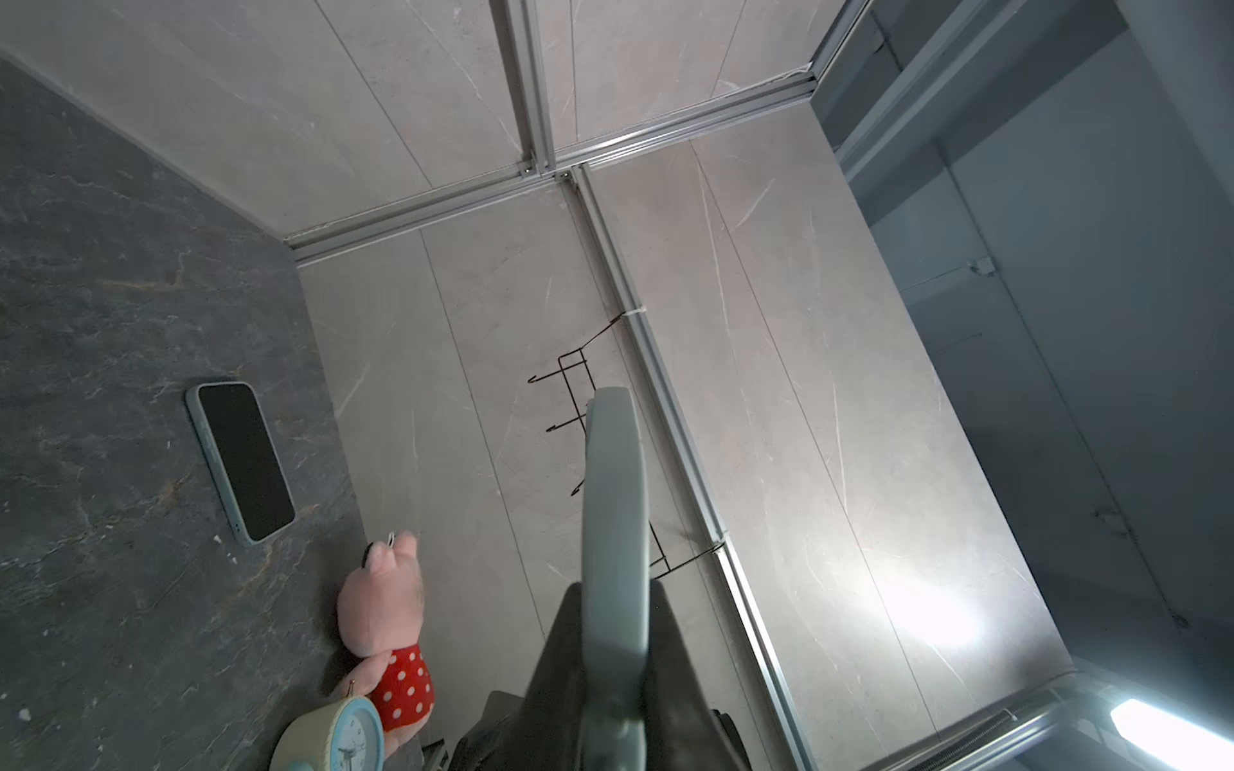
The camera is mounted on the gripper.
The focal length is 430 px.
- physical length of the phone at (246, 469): 15 centimetres
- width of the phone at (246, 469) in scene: 6 centimetres
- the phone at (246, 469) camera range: 42 centimetres
